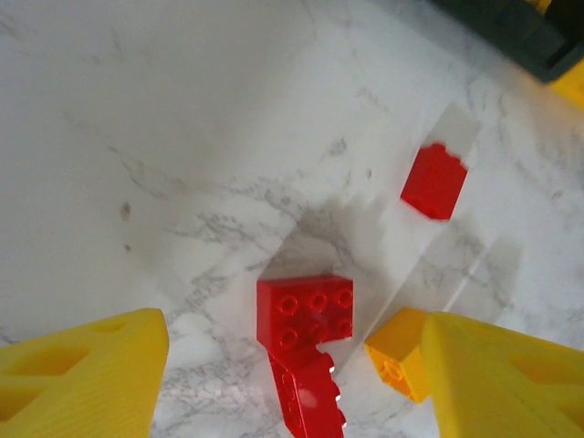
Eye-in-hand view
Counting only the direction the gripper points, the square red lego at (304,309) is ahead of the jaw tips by 6.1 centimeters.
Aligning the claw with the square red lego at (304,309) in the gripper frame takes 0.5 centimeters to the right and 5.2 centimeters down.
